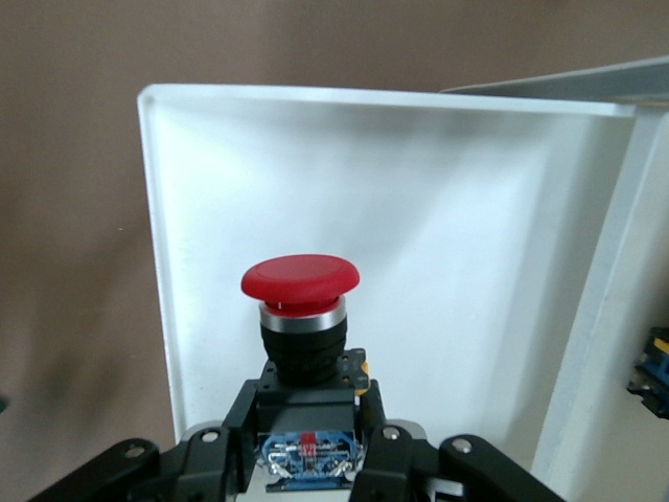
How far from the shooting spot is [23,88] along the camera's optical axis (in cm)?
31.1

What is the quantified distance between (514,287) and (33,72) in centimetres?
38.3

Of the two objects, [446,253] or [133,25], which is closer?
[446,253]

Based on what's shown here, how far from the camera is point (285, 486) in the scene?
0.140 meters

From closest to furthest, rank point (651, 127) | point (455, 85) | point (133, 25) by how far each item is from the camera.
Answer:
point (651, 127), point (133, 25), point (455, 85)

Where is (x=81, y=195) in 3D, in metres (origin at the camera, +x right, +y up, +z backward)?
(-0.221, 0.050, -0.346)

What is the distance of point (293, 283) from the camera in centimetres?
12.8

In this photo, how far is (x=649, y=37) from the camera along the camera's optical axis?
14.40 inches

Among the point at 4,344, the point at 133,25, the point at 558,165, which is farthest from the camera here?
the point at 4,344

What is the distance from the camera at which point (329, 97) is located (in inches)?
6.94

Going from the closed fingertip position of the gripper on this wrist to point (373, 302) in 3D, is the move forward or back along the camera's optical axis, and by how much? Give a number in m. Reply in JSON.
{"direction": "forward", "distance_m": 0.086}

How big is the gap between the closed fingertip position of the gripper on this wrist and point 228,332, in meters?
0.094

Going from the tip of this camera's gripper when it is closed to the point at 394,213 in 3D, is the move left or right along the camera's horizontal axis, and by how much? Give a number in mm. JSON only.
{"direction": "right", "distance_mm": 43}

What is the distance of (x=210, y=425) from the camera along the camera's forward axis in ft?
0.405

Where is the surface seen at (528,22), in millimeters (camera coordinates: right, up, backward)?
(165, 199, -346)

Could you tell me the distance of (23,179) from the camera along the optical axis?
33.5cm

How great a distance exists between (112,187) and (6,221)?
94 mm

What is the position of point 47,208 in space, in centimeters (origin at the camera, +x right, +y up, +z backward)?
(-25.0, 3.8, -34.6)

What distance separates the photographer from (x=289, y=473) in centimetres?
13.9

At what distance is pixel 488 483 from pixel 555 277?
0.188 metres

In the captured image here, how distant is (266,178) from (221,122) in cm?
3.4

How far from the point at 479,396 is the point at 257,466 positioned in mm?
198

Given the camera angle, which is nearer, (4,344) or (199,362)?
(199,362)

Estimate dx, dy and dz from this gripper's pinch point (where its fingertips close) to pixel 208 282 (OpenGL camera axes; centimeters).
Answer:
(-6.0, 4.3, -6.0)

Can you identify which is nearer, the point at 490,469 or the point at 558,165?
the point at 490,469

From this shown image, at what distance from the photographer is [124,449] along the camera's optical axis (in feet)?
0.350

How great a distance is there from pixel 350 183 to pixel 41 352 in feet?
1.221
